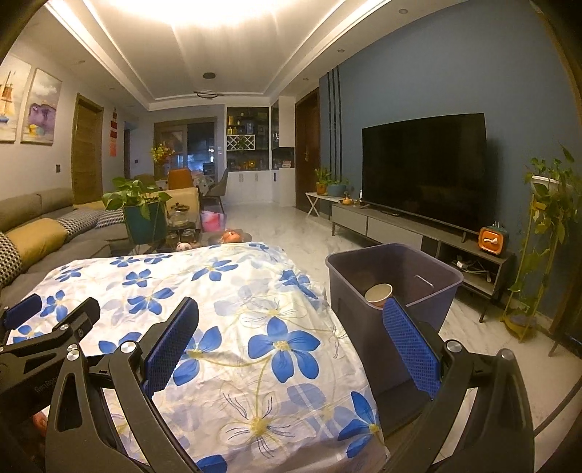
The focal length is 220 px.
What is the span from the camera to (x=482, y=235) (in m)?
0.974

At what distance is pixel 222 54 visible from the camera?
2.423 metres

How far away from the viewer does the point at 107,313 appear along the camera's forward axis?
0.980ft

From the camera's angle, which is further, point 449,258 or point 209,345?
point 449,258

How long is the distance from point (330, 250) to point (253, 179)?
3455 mm

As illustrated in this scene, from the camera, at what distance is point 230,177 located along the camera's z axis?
4.972 meters

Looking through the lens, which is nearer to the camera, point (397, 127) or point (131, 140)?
point (397, 127)

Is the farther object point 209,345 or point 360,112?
point 360,112

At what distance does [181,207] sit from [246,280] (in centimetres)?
96.8

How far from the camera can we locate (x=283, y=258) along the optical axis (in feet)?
1.942

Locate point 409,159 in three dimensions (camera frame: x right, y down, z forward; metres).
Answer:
(1.029, -0.688, 1.674)

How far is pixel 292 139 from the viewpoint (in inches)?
178.04

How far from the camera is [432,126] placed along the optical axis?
134.7 centimetres

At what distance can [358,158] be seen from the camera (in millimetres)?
2608

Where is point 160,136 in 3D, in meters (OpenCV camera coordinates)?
(-3.013, -2.379, 4.219)

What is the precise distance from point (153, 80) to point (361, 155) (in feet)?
12.551

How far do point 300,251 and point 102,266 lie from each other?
1.862m

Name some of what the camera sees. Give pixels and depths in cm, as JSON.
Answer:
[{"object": "bin", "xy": [418, 291], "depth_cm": 47.1}, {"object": "cup", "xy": [379, 293], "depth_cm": 50.0}]
